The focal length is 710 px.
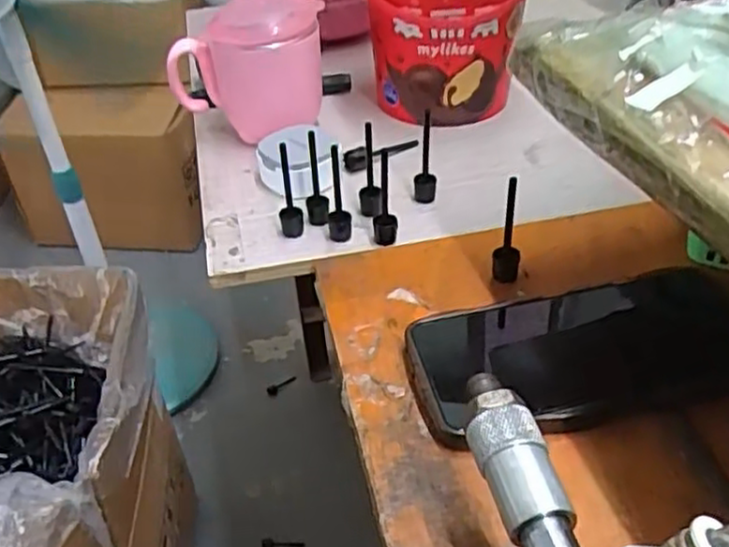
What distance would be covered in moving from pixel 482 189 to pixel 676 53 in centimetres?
21.8

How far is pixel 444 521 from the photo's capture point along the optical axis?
0.294m

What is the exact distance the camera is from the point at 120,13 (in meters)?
1.552

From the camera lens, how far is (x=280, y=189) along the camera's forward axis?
1.637ft

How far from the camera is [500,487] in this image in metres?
0.227

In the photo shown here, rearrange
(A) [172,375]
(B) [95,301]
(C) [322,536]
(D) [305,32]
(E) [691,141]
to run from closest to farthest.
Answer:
(E) [691,141], (D) [305,32], (B) [95,301], (C) [322,536], (A) [172,375]

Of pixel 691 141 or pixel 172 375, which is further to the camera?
pixel 172 375

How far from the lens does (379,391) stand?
1.144ft

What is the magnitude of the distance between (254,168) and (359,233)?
0.116 meters

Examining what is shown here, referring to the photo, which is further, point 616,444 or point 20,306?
point 20,306

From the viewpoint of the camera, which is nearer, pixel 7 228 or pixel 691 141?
pixel 691 141

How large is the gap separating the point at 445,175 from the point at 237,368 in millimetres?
920

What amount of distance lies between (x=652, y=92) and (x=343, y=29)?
0.458 m

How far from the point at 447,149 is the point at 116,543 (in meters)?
0.514

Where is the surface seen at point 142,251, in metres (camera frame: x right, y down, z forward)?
(-0.520, -0.050, 1.651)

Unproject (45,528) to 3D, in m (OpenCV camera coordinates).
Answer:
(-0.273, 0.218, 0.594)

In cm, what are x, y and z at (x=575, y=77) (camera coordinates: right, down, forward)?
(8.8, -8.2, 30.3)

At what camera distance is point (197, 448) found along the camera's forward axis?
121.5cm

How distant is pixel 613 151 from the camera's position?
0.924 feet

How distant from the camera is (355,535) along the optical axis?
3.461ft

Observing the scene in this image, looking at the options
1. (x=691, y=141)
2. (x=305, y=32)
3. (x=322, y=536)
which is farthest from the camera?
(x=322, y=536)

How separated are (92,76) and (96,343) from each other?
97.6 cm

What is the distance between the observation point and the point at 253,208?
48.5 centimetres
